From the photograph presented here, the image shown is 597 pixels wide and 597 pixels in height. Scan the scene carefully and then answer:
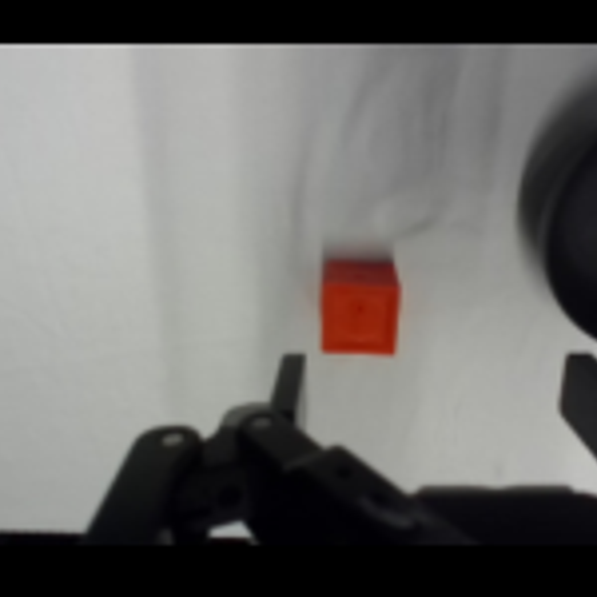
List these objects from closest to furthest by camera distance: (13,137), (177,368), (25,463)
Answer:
(13,137) < (177,368) < (25,463)

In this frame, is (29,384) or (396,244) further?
(29,384)

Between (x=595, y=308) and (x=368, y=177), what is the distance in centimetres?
19.4

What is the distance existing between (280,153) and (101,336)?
0.224 metres

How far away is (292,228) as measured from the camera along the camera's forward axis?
380mm

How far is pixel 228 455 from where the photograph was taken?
106 mm

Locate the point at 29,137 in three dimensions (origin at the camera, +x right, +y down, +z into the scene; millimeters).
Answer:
(-197, -120, 382)

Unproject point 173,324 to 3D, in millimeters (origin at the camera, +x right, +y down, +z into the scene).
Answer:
(-105, 22, 424)

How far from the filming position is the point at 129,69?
1.165ft

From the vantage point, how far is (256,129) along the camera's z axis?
0.357m

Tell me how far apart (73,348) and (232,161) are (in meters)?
0.222

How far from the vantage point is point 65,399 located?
46.7 centimetres

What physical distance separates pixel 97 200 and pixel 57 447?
0.822ft

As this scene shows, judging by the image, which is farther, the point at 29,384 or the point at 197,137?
the point at 29,384

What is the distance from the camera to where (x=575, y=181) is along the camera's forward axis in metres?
0.329

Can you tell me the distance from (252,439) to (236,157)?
298 millimetres

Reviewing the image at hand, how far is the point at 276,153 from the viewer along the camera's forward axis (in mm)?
361

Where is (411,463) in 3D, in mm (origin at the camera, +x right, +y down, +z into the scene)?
(107, 156, 445)

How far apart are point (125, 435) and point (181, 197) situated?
0.239 m

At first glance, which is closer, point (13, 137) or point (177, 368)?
point (13, 137)

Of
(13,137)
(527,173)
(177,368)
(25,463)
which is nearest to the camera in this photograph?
(527,173)

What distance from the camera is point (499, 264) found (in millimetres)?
366

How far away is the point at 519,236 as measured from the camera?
35.6 centimetres
